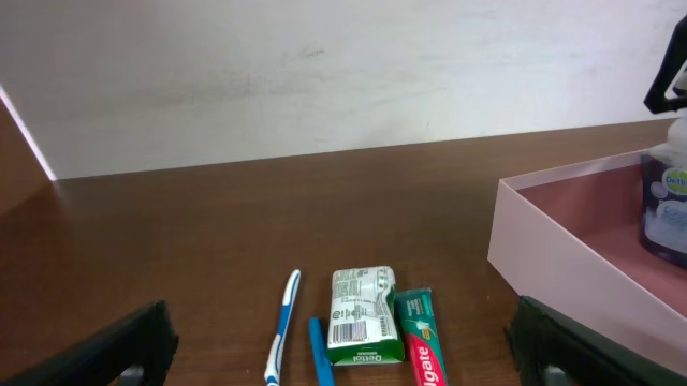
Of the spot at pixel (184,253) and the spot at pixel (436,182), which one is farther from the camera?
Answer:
the spot at pixel (436,182)
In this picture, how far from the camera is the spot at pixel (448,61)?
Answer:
552 mm
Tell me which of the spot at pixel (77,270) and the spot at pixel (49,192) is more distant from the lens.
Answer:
the spot at pixel (49,192)
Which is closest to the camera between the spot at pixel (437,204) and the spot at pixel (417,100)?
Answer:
the spot at pixel (437,204)
